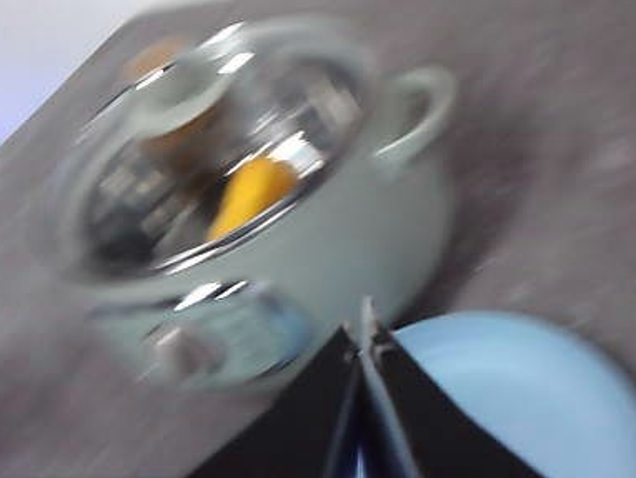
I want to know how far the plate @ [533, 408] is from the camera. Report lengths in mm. 393mm
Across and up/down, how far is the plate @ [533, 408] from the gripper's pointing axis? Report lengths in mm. right by 90mm; down by 173mm
